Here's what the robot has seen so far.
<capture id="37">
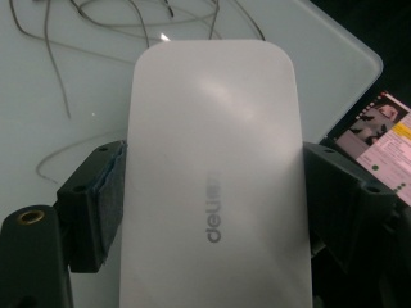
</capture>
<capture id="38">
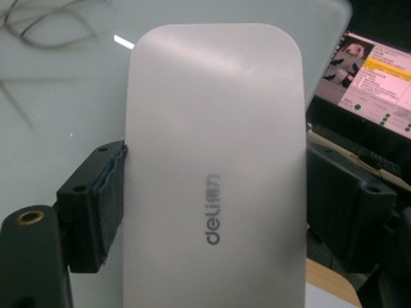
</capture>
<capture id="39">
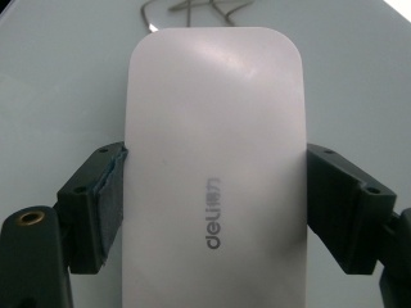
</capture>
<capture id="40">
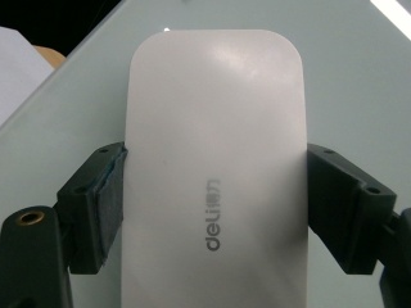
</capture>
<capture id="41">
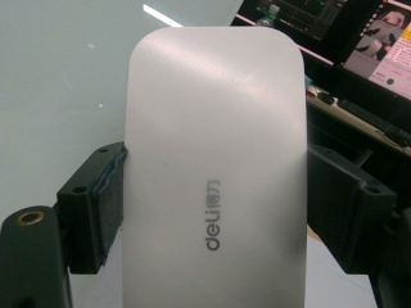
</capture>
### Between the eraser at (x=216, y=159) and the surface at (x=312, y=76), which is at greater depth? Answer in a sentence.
The surface at (x=312, y=76) is further.

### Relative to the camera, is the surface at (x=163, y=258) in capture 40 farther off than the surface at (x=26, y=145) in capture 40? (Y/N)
N

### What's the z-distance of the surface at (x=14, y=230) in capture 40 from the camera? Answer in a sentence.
The surface at (x=14, y=230) in capture 40 sits about 60 mm away.

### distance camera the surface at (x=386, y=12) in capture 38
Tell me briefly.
1621 mm or so.

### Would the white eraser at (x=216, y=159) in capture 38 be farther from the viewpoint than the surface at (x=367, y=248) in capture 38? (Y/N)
Y

